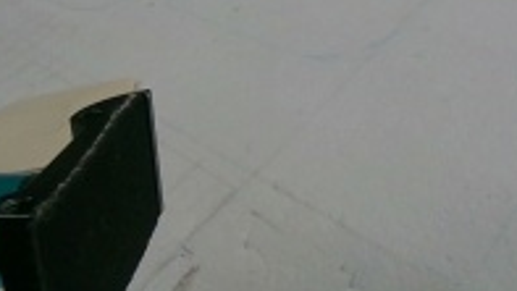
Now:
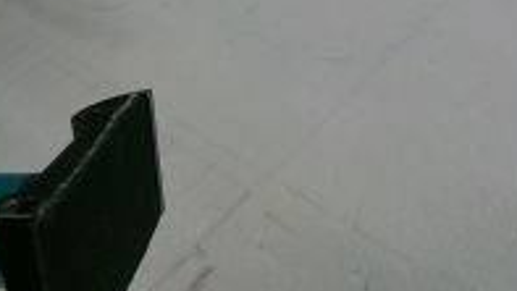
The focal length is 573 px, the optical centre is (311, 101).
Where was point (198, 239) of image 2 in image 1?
[184, 239]
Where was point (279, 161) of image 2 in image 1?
[265, 159]
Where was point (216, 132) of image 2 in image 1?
[202, 131]
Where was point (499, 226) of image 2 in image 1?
[485, 220]
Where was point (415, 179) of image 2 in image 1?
[401, 174]
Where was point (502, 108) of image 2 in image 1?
[487, 102]
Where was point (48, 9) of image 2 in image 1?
[34, 11]
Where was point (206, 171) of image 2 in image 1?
[192, 170]
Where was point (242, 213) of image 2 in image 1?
[228, 212]
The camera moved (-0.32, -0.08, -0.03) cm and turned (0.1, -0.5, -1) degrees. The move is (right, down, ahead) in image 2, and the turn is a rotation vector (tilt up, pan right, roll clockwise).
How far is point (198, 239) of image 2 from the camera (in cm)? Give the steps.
Match in image 1: (184, 239)
Lens distortion: small
Without the rotation = (184, 239) rotated by (-0.1, 0.5, 1) degrees = (187, 238)
Parallax in x = 187 - 198 = -11 px
Pixels from centre = 187 - 311 = -124 px
Depth = (focal length * move right - pixels from centre * move ahead) / parallax = (573 * (-0.32) - (-124) * (-0.03)) / (-11) = (-183.36 - 3.72) / (-11) = -187.08 / (-11) = 17.0 cm
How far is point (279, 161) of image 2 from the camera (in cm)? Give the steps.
Match in image 1: (265, 159)
Lens distortion: small
Without the rotation = (265, 159) rotated by (-0.1, 0.5, 1) degrees = (269, 159)
Parallax in x = 269 - 279 = -10 px
Pixels from centre = 269 - 311 = -42 px
Depth = (focal length * move right - pixels from centre * move ahead) / parallax = (573 * (-0.32) - (-42) * (-0.03)) / (-10) = (-183.36 - 1.26) / (-10) = -184.62 / (-10) = 18.5 cm
